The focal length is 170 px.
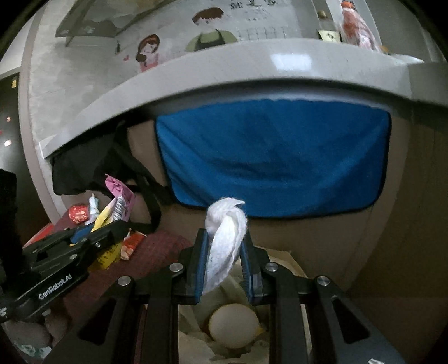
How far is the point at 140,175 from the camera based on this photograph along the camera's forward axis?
0.284m

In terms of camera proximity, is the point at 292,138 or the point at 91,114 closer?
the point at 292,138

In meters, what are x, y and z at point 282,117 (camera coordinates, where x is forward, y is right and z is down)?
(0.190, 0.073, -0.089)

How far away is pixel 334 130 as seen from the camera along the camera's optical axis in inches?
6.81

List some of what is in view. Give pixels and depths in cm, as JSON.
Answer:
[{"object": "twisted white tissue wad", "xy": [227, 232], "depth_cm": 10.2}, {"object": "blue cloth", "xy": [274, 156], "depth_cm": 21.5}]

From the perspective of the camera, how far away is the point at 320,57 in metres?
0.126

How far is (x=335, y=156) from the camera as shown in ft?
0.608

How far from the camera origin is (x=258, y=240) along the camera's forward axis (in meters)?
0.306

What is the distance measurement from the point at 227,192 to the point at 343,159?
176 millimetres

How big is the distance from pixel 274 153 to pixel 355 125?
0.119m

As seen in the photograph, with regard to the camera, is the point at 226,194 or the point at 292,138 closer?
the point at 292,138

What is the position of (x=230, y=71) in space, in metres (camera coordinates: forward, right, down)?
(0.170, 0.009, -0.141)

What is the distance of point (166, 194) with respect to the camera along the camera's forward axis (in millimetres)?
307

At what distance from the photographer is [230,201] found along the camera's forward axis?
0.120 metres

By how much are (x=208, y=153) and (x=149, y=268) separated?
0.813 feet

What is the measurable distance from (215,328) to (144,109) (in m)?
0.433

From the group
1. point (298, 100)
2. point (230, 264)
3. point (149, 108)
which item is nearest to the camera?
point (230, 264)

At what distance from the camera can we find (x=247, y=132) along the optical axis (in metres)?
0.213
